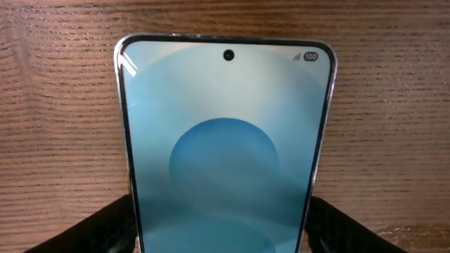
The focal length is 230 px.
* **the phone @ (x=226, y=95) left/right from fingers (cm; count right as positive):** 0.1
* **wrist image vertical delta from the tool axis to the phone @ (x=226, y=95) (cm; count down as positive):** -4.8
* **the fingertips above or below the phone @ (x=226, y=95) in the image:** below
